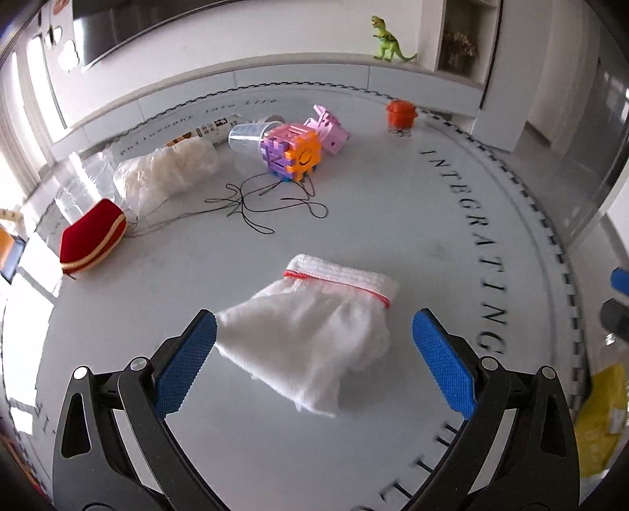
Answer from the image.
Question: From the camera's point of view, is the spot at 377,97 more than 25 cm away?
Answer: Yes.

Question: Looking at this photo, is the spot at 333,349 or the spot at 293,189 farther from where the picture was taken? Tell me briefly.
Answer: The spot at 293,189 is further.

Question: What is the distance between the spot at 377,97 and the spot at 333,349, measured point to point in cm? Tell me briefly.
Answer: The distance is about 40.9 cm.

